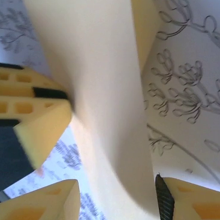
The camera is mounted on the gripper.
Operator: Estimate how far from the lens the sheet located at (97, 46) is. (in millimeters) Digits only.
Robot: 119
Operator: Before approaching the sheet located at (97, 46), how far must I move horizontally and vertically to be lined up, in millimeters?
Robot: left by 10, up by 46
